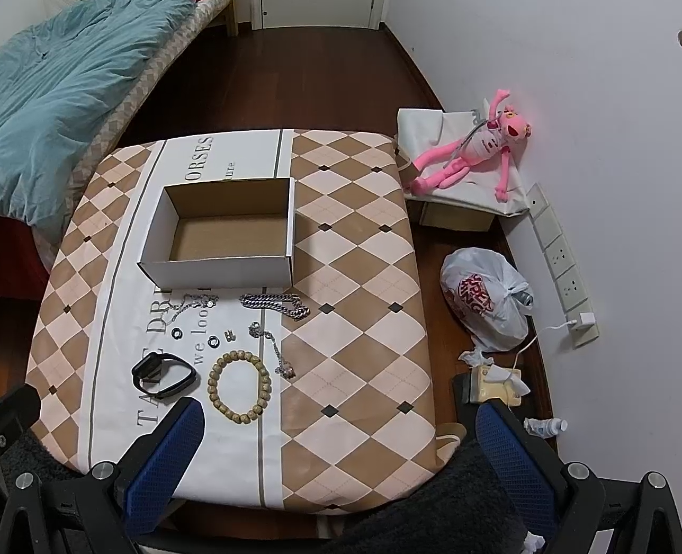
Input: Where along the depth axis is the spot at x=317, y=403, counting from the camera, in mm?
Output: 334 millimeters
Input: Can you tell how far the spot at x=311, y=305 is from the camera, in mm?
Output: 389 millimeters
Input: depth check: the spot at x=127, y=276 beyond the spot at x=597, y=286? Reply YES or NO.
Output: NO
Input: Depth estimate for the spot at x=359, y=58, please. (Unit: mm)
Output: 1654 millimeters
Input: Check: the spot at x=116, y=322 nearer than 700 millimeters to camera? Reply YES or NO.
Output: YES
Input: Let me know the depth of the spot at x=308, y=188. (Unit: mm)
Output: 479 millimeters
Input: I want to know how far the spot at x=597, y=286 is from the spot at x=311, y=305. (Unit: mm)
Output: 633 millimeters
